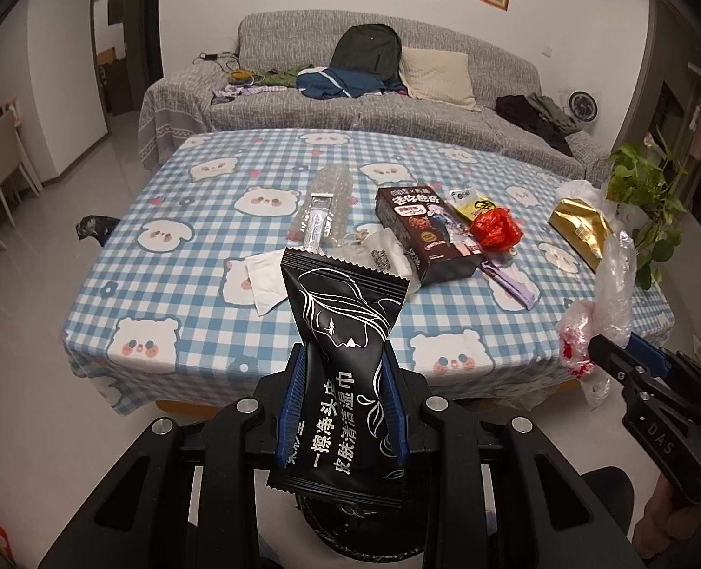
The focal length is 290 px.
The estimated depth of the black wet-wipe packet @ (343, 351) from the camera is 0.108 m.
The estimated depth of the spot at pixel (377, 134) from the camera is 0.641 m.
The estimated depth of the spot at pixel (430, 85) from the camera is 1.173 m.
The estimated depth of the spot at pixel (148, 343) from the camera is 0.250 m.
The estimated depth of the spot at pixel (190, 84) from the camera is 0.794 m.
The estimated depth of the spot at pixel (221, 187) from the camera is 0.438 m.
